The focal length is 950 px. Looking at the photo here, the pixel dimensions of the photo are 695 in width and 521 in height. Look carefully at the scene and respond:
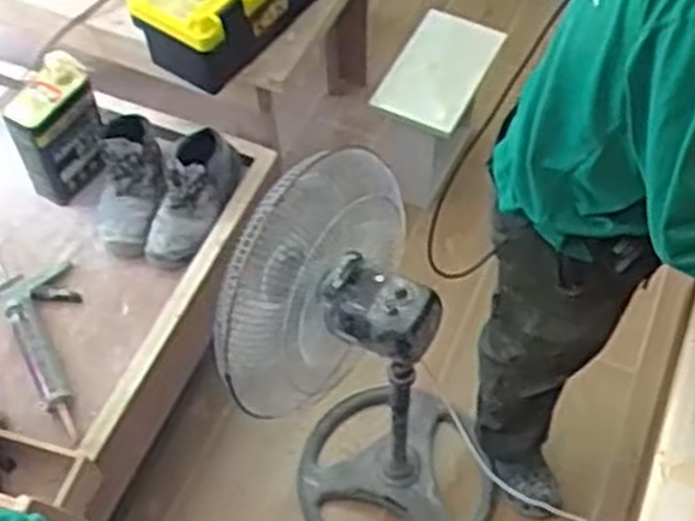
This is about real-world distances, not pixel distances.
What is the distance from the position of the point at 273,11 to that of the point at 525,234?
2.141 ft

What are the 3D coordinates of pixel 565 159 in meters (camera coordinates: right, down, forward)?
(0.266, -0.123, 1.147)

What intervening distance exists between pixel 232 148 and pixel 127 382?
1.614ft

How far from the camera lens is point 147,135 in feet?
5.714

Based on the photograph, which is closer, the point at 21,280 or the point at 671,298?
the point at 21,280

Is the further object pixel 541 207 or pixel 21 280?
pixel 21 280

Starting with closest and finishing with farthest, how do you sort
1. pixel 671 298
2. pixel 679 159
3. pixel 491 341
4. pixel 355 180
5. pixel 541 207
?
pixel 679 159, pixel 541 207, pixel 355 180, pixel 491 341, pixel 671 298

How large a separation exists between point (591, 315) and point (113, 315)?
83.1 centimetres

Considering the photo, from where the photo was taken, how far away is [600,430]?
2.037 m

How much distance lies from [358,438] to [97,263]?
2.176 ft

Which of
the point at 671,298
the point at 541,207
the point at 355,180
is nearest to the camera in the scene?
the point at 541,207

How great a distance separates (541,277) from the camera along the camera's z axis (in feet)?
4.487

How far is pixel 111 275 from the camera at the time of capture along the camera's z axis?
1701mm

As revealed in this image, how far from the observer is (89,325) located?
5.440ft

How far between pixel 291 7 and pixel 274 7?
152 mm

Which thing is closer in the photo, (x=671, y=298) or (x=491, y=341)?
(x=491, y=341)

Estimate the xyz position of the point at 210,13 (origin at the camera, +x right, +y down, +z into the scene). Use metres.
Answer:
(-0.221, -0.399, 1.547)

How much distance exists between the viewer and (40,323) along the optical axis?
161.5 cm

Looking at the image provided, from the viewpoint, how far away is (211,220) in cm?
176.4

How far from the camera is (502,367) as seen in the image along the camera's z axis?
1.625 metres

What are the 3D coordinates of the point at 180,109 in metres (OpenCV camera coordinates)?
(-0.312, -0.282, 1.790)

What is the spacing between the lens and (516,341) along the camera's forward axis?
4.919 feet

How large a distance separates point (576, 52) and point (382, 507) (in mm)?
1116
